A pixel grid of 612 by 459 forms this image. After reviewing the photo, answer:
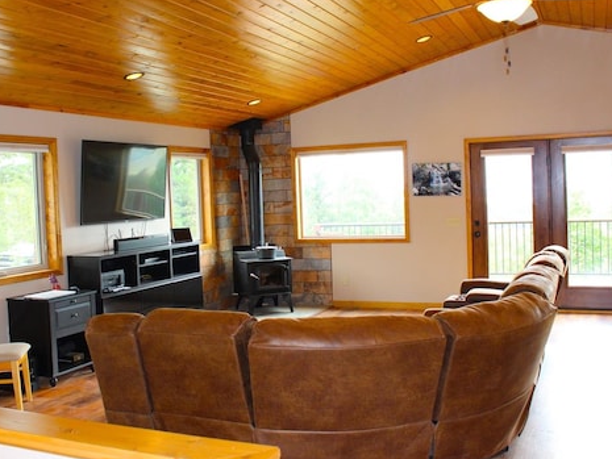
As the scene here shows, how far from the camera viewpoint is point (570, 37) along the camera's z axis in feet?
25.5

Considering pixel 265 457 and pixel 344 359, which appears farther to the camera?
pixel 344 359

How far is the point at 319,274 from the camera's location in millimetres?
8971

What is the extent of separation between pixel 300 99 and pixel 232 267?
2.34 m

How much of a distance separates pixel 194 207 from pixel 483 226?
3.49m

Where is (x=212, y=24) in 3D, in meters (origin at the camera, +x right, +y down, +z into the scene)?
(-0.68, -1.49, 4.97)

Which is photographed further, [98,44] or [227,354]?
[98,44]

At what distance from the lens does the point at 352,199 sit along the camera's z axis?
29.1 ft

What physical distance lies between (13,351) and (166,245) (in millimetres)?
2670

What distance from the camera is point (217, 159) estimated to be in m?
8.75

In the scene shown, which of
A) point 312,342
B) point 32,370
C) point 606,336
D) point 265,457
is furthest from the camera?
point 606,336

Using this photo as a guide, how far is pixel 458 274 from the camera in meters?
8.35

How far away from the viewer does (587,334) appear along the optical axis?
6879mm

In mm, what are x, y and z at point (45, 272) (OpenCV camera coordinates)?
(-2290, 382, 5973)

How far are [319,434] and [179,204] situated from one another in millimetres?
5485

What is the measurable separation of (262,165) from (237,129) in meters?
0.57

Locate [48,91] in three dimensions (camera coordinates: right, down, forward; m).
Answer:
(-2.12, -1.14, 5.58)

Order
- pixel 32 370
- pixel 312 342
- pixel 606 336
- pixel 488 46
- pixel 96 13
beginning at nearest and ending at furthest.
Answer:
pixel 312 342 → pixel 96 13 → pixel 32 370 → pixel 606 336 → pixel 488 46

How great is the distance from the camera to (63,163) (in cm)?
620

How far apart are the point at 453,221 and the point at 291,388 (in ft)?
18.5

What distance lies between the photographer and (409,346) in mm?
3004

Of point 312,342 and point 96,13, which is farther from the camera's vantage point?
point 96,13

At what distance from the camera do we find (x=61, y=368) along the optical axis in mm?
5582
